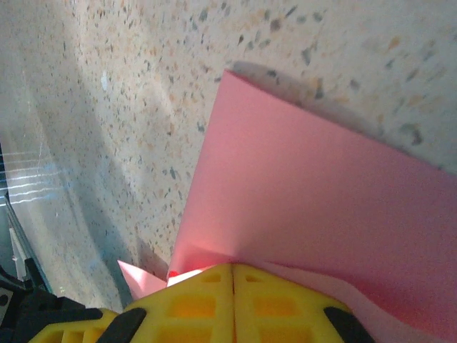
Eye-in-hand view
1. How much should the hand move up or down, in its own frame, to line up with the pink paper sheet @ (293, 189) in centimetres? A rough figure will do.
4 cm up in the tool frame.
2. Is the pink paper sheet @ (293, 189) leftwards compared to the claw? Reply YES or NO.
NO
